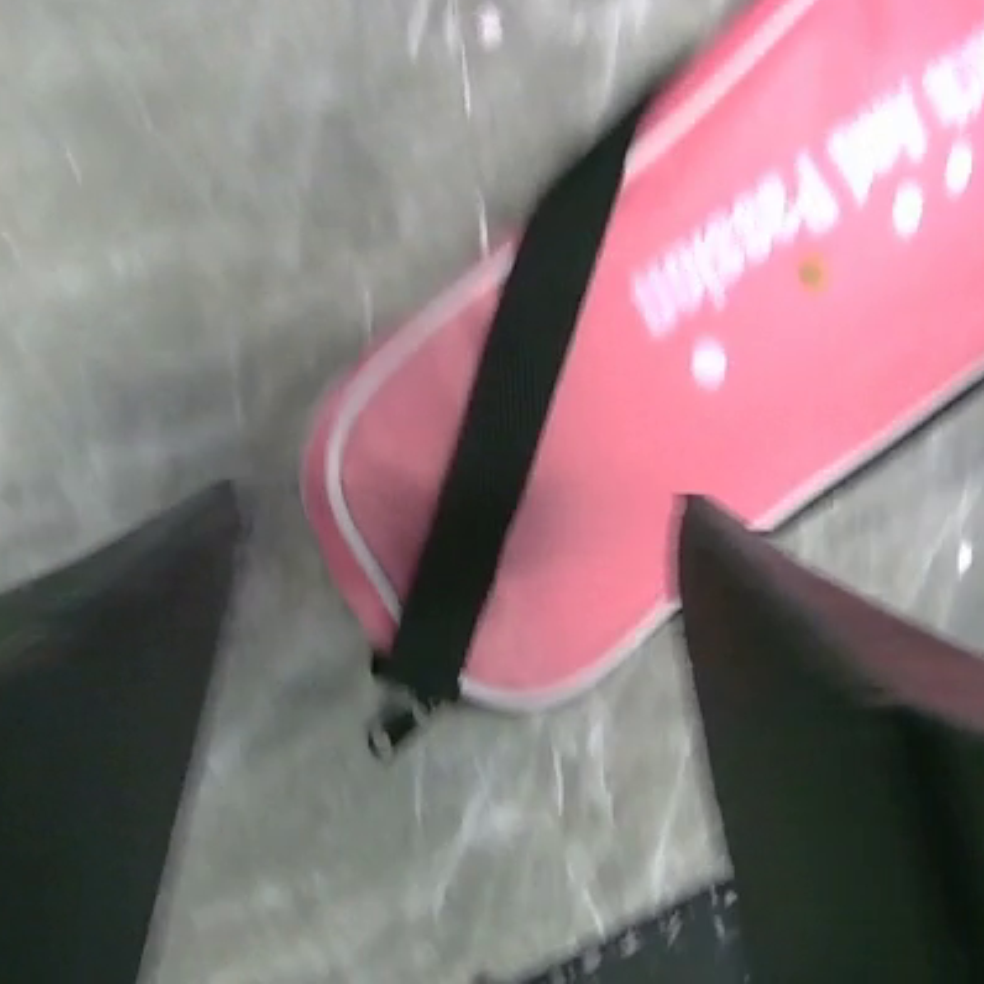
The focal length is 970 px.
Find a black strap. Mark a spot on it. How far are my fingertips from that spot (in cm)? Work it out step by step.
Where the fingertips would meet: at (455, 512), depth ≈ 14.9 cm
Black strap: at (559, 243), depth ≈ 22.3 cm
Forward = object depth - fingertip depth = 22.3 - 14.9 = 7.4 cm
Right of the fingertips ≈ 2.1 cm
Down from the fingertips ≈ -5.3 cm
Straight-line distance = √(forward² + right² + down²) = √(7.4² + 2.1² + (-5.3)²) = 9.3 cm
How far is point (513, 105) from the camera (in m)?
0.244
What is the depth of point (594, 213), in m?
0.228
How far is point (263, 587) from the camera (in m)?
0.225
